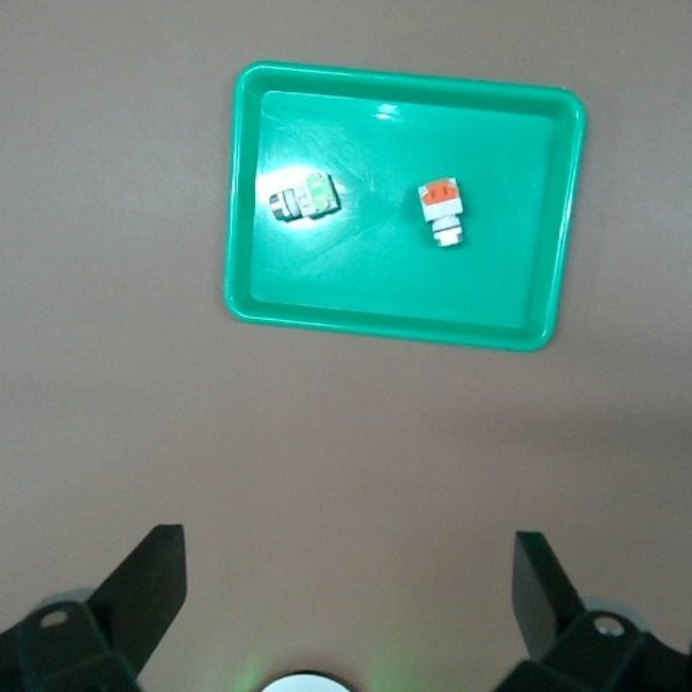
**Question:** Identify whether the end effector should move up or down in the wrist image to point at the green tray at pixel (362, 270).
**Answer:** up

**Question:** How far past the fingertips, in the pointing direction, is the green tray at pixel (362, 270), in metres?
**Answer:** approx. 0.432 m

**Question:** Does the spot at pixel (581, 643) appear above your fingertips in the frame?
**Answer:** no

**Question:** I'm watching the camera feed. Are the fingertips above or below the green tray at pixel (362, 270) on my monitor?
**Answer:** below

